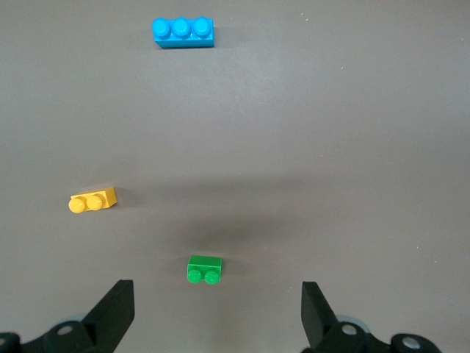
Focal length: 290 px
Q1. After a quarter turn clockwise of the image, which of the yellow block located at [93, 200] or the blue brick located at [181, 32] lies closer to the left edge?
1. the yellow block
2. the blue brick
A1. 1.

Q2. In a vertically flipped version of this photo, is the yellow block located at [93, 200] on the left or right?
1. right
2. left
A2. 2.

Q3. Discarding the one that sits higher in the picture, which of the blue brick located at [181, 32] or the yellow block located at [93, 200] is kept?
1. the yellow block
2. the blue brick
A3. 1.

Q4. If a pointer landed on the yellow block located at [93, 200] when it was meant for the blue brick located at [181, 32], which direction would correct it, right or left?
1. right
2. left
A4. 1.

